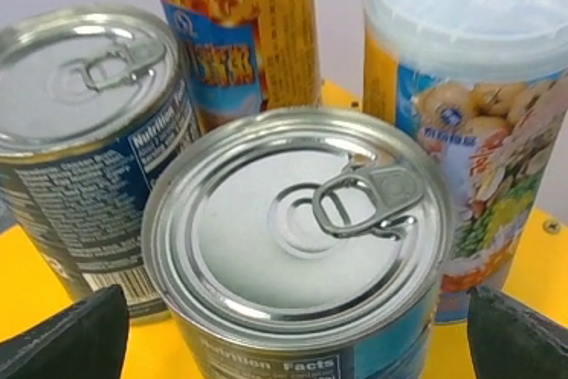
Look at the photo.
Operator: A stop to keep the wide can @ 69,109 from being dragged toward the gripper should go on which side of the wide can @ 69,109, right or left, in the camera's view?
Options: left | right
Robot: right
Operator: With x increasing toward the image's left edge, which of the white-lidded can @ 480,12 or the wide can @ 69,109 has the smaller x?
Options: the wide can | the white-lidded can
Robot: the white-lidded can
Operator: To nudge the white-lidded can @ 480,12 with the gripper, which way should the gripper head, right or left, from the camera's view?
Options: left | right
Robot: right
